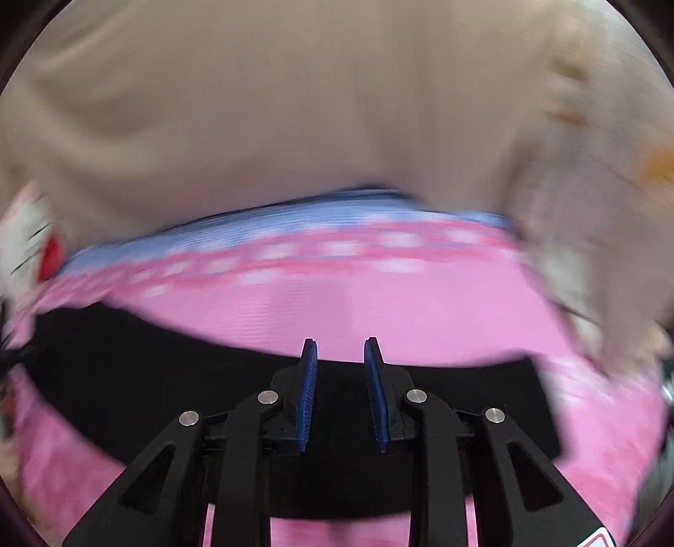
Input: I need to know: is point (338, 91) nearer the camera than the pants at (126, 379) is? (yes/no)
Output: no
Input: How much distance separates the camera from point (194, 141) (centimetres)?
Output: 31.6 cm
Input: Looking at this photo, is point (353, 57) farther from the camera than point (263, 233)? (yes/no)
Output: no
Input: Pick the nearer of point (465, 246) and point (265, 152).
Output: point (465, 246)
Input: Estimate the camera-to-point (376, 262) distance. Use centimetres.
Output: 30.9 cm
